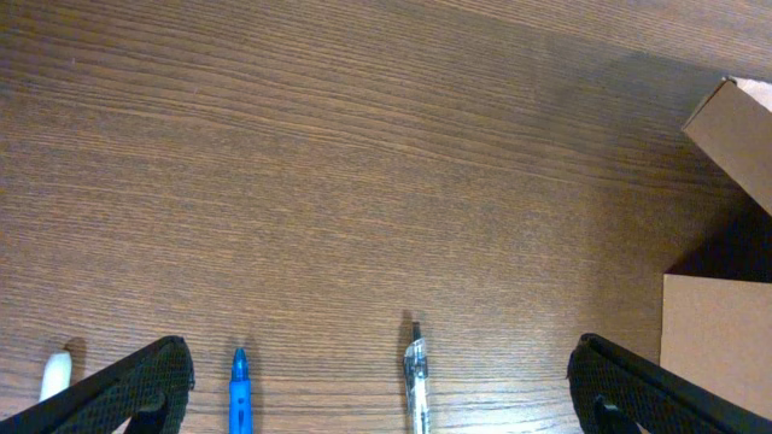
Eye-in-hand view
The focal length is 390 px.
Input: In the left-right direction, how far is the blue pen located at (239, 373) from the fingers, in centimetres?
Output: 8.1 cm to the left.
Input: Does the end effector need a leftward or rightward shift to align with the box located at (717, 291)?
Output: Right.
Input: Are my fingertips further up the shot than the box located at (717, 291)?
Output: No.
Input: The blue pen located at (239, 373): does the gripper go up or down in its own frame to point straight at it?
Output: Down.
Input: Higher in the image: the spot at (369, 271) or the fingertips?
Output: The spot at (369, 271).
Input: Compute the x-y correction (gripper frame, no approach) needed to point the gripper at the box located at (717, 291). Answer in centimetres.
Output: 20.6 cm to the right, 7.4 cm down.
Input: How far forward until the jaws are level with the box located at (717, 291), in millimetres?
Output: ~126 mm.
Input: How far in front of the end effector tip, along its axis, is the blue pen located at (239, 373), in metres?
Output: ~0.084 m.
